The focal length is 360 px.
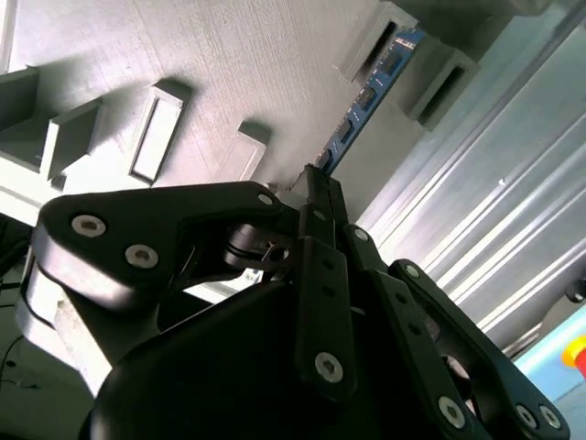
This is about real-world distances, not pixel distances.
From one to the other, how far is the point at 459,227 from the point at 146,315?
214 mm

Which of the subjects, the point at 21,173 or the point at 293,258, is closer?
the point at 293,258

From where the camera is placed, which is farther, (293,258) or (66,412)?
(66,412)

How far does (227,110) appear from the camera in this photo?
0.194 meters

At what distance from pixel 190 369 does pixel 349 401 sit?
0.028 m

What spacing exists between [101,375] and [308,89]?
16.0 cm

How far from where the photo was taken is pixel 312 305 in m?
0.079

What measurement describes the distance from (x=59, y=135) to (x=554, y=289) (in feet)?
1.067

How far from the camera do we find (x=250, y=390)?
0.206 ft

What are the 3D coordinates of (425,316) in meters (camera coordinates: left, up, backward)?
(-0.041, -0.031, -0.112)

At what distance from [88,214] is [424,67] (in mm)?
165

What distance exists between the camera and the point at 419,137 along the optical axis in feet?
0.659

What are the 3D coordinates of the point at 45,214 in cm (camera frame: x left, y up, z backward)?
(4.9, 0.1, -7.2)

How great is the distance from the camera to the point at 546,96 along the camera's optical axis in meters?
0.193

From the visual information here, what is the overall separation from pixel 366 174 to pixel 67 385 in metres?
1.839

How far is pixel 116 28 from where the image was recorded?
17.4cm

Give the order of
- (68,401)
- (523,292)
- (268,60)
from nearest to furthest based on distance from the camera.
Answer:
(268,60) → (523,292) → (68,401)

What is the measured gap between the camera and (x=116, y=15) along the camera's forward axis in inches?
6.73

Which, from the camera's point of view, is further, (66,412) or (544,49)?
(66,412)

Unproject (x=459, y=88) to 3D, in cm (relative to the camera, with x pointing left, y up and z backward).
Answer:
(-7.6, 5.8, -16.3)

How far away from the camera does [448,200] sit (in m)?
0.226

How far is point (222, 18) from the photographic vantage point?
0.171m

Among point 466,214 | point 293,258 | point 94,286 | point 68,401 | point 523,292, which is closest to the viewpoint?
point 94,286
